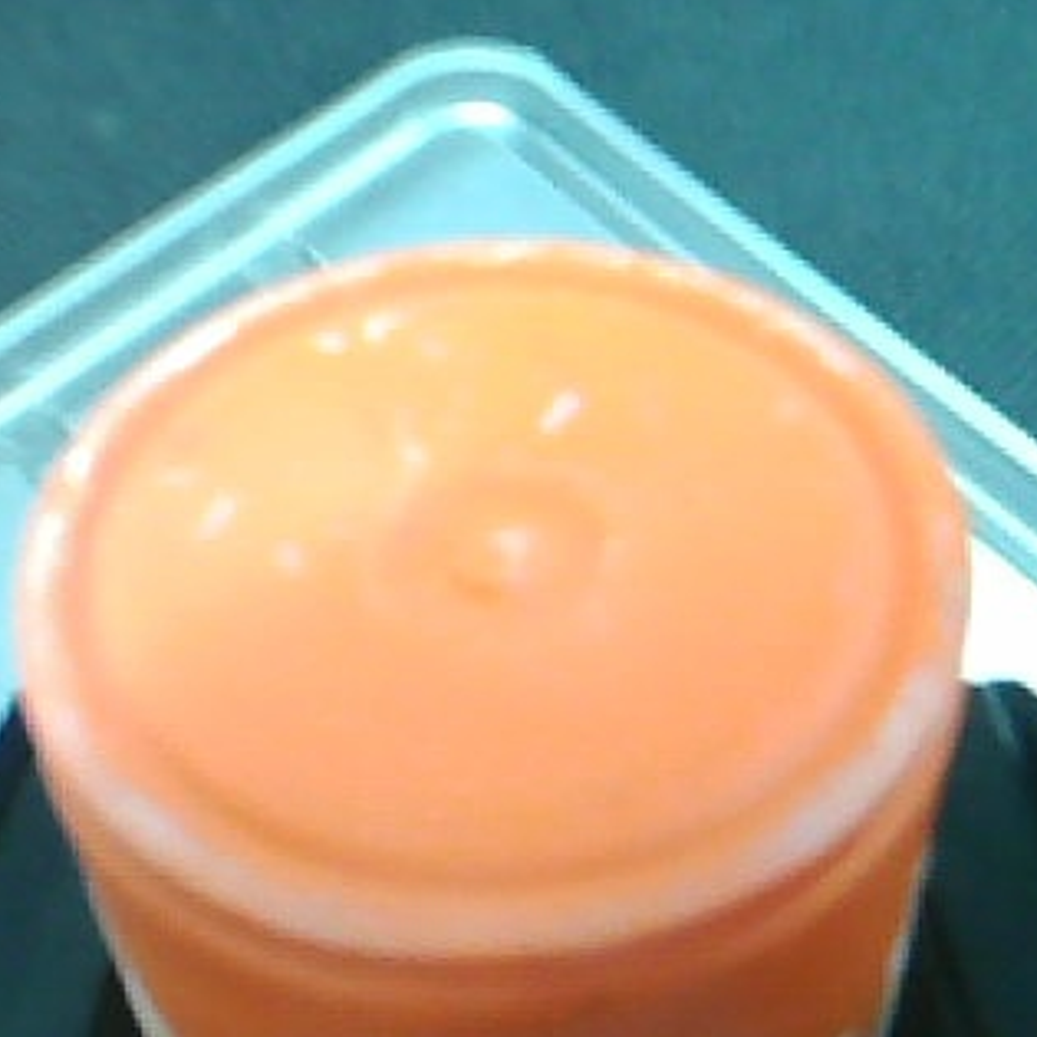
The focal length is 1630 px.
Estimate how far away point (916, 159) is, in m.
0.241
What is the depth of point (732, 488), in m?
0.076
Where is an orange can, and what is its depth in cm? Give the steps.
Pixel: (488, 604)
Endpoints: (27, 720), (956, 720)
Apparent span = 956 - 27 = 929 px
Physical span ≈ 3.9 cm
Distance = focal length · physical span / apparent span = 1630 · 3.9 / 929 = 6.8 cm
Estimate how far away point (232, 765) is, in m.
0.067
